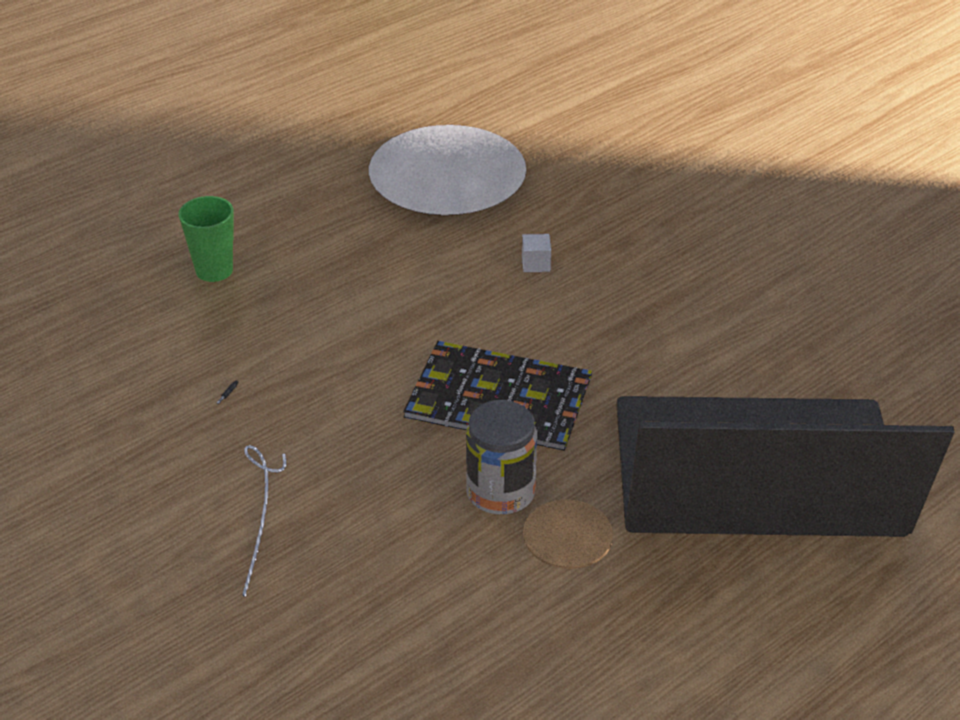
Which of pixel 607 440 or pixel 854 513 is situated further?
pixel 607 440

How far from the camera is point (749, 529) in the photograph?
167.1cm

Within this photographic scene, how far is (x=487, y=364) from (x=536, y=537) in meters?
0.285

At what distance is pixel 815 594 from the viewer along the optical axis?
1.618 m

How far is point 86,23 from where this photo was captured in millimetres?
2533

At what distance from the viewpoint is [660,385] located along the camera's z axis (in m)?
1.865

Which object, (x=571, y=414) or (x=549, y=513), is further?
(x=571, y=414)

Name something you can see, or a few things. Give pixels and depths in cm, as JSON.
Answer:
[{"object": "block", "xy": [536, 253], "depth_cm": 201.3}, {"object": "jar", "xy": [501, 457], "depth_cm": 163.9}]

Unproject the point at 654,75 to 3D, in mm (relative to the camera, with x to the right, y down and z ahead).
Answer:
(277, -452, 2410)

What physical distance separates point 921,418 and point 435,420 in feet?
1.912

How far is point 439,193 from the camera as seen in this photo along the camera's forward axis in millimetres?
2161

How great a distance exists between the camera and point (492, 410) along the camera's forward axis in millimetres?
1667

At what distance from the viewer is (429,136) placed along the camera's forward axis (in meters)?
2.254

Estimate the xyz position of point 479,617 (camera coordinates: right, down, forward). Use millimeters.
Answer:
(-1, 270, 1594)

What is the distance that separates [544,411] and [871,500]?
403 mm

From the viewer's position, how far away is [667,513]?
1.648m

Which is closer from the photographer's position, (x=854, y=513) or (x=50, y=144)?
(x=854, y=513)

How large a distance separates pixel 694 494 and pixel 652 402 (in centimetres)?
22.7
